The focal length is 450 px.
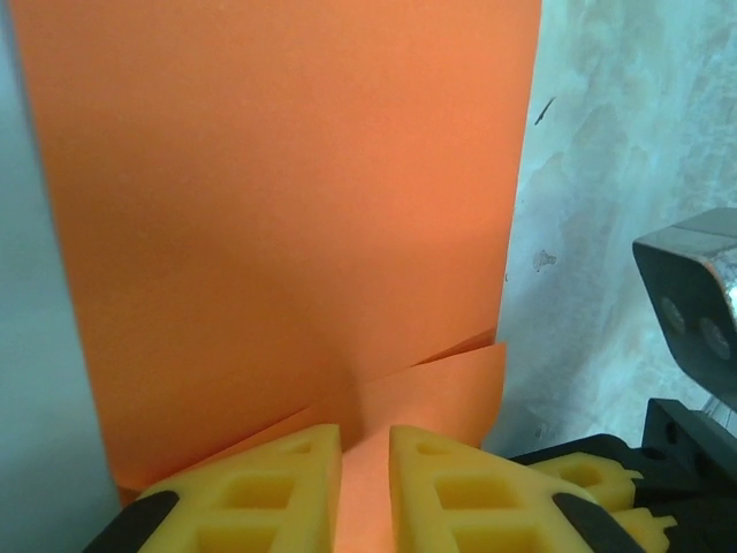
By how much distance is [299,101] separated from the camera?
7.0 centimetres

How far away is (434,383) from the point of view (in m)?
0.11

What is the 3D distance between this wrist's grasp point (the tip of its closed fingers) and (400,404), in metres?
0.02

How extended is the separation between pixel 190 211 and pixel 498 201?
7.7 centimetres

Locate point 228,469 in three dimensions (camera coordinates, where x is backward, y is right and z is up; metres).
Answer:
(-0.070, -0.021, -0.030)

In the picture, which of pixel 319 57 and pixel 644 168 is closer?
pixel 319 57

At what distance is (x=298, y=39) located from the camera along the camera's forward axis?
0.221 feet

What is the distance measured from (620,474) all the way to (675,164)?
152 mm

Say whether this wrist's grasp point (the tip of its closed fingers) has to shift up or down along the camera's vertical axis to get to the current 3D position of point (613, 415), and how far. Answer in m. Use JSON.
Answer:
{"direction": "down", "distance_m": 0.033}

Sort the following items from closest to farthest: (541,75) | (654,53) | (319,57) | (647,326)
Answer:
1. (319,57)
2. (541,75)
3. (654,53)
4. (647,326)

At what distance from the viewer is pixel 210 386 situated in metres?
0.07

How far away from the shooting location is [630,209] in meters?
0.17

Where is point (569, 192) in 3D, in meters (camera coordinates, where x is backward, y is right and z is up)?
(-0.137, 0.063, 0.027)

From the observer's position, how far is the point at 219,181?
6.5 centimetres

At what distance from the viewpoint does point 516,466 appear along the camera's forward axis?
7.1cm

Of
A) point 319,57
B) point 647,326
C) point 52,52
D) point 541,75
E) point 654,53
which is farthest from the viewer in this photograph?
point 647,326

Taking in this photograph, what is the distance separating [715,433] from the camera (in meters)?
0.11

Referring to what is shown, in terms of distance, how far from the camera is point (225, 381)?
74 mm

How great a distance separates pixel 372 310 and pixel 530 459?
6.9 centimetres

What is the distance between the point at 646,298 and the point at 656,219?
0.04 m

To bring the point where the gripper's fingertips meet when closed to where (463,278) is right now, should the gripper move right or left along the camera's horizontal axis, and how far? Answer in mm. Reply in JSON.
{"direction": "right", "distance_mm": 24}

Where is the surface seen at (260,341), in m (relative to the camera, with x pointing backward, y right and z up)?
(-0.076, -0.017, -0.010)

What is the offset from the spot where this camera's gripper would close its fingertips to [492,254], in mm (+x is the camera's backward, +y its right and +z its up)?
(-23, 33, 41)

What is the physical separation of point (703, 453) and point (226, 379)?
0.11 metres

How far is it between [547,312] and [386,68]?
0.326 ft

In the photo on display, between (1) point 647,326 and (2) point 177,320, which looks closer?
(2) point 177,320
